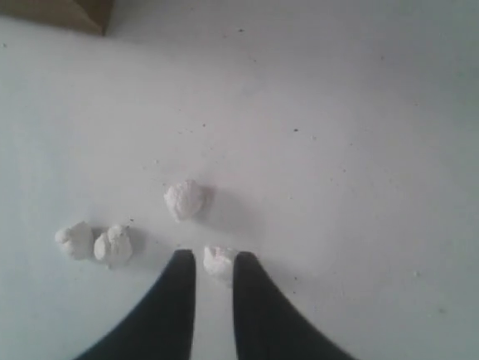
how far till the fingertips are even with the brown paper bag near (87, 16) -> 11.9 cm
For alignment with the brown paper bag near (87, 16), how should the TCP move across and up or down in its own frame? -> Left: 6.0 cm, up: 7.7 cm
